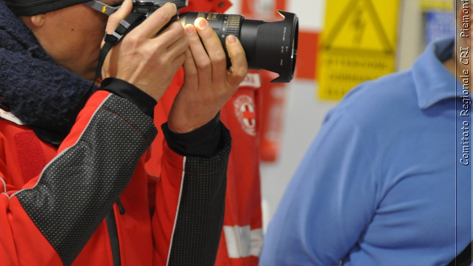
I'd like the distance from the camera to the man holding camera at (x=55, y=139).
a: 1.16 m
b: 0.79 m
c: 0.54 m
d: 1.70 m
d
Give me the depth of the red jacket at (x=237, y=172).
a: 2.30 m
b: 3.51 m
a
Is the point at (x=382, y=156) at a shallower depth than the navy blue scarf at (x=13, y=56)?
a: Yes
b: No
b
